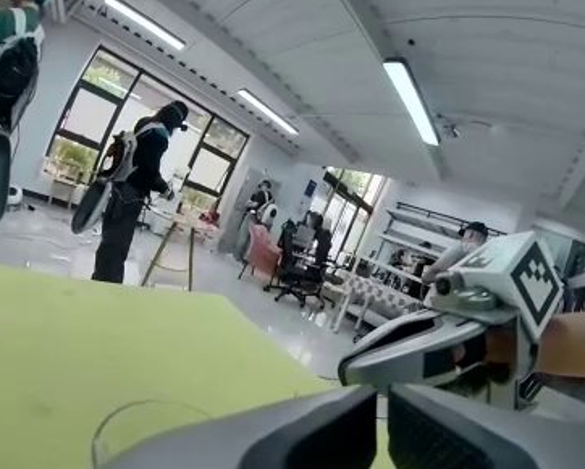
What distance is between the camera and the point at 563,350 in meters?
0.111

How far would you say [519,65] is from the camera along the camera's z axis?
1.143m

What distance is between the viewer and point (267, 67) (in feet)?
10.249

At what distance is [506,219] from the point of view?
279.7 centimetres

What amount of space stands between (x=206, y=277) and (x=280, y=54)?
2872 millimetres

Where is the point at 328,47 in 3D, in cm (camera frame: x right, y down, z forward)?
(23.8, -193.3, 226.5)

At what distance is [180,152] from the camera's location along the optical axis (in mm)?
4560

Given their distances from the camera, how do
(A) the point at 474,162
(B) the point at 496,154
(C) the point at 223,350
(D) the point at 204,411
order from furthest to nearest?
1. (A) the point at 474,162
2. (B) the point at 496,154
3. (C) the point at 223,350
4. (D) the point at 204,411

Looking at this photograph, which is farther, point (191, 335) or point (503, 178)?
point (503, 178)

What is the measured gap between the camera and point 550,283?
0.117m

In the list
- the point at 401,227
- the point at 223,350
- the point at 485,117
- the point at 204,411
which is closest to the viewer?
the point at 204,411

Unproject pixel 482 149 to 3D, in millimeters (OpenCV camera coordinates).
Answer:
(2217, -1153, 2338)

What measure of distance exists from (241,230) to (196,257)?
953 mm

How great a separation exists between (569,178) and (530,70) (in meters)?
1.500

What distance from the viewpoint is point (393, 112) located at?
109.52 inches

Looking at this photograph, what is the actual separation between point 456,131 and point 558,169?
55.79 inches

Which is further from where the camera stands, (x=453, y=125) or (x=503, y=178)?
(x=503, y=178)

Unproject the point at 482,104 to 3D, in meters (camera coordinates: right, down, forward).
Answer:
(1.691, -1.357, 1.760)

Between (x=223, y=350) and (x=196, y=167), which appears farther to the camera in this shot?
(x=196, y=167)

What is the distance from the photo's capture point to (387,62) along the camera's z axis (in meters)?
1.608

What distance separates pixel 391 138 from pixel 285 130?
1982 mm

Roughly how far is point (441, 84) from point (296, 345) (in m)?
2.890

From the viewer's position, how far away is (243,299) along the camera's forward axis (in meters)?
2.963
